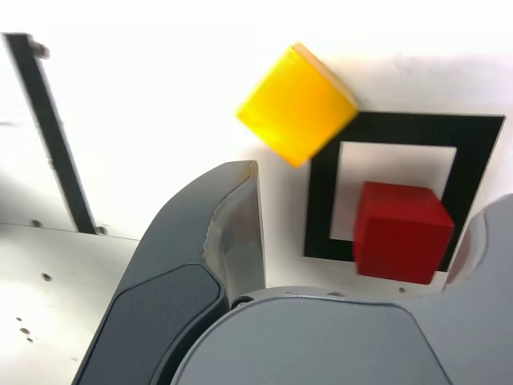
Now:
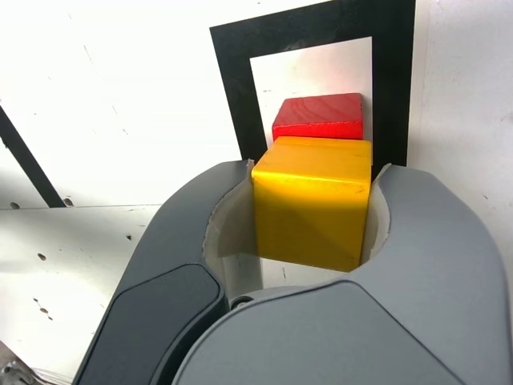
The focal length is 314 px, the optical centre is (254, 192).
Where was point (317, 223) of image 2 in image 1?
hidden
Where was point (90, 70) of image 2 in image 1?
[175, 118]
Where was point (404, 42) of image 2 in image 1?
[482, 158]
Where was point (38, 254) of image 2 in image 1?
[43, 274]
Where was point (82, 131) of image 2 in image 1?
[144, 169]
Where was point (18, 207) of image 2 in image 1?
[39, 225]
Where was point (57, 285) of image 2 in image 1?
[53, 307]
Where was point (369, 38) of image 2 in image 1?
[454, 148]
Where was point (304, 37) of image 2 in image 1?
[397, 135]
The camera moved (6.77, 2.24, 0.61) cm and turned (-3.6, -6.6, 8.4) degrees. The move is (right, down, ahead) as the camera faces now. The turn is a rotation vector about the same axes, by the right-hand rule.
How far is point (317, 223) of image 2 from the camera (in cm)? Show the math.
In image 1: hidden, so can't triangulate
Depth ≈ 10.9 cm
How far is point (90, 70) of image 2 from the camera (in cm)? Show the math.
In image 1: (175, 118)
Lens distortion: small
Corrected for the turn = (175, 118) rotated by (3.6, 6.6, -8.4) degrees = (200, 109)
Shift in x = 200 - 90 = 110 px
Pixels from centre = 200 - 254 = -54 px
Depth = (focal length × move right - pixels from centre × move ahead) / shift = (314 × 6.77 - (-54) × 0.61) / 110 = (2125.78 - (-32.94)) / 110 = 2158.72 / 110 = 19.6 cm
